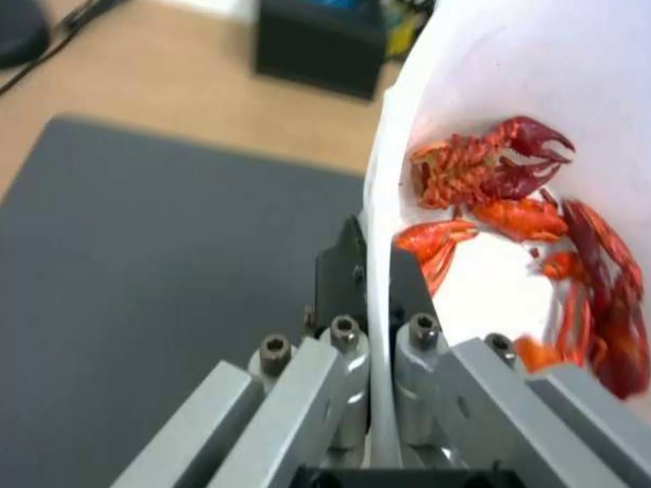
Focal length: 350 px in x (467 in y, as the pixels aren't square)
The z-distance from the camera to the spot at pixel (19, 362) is 29.7cm.
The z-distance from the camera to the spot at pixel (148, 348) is 32.7cm.
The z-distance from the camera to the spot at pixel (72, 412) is 28.9cm.
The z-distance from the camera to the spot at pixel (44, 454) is 27.1cm.
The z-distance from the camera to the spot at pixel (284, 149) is 50.5cm.
